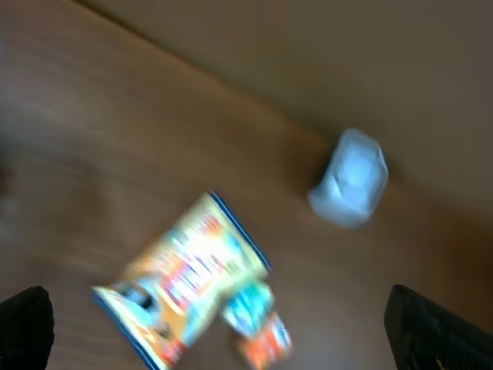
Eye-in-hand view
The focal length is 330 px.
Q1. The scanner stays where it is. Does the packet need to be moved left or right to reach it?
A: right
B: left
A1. A: right

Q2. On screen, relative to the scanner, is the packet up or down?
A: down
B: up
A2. A: down

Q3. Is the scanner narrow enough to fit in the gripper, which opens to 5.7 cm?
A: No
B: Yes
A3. A: No

